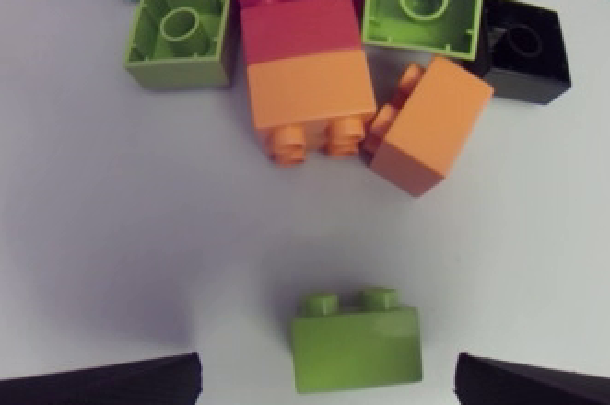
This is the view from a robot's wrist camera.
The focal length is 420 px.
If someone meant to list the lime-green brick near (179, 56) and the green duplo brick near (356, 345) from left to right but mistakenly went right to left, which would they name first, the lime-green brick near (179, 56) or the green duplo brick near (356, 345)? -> The green duplo brick.
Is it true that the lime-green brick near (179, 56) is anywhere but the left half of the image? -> No.
